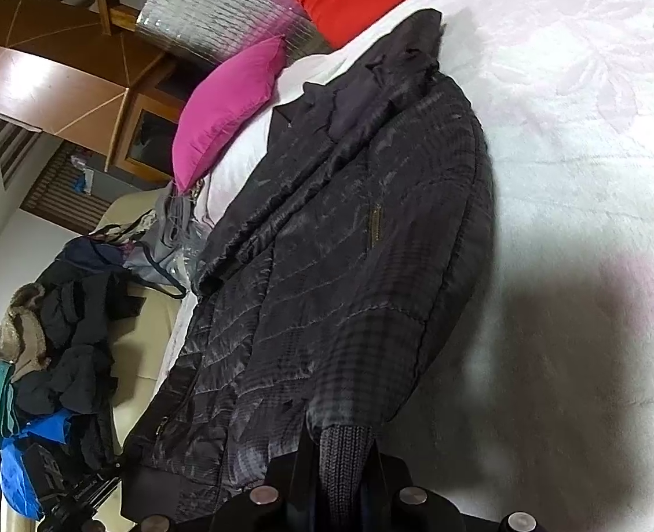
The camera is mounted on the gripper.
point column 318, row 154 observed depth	34.7cm.
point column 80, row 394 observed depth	65.8cm.
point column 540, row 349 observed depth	13.1cm.
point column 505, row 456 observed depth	11.9cm.
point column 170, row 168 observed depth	125.1cm.
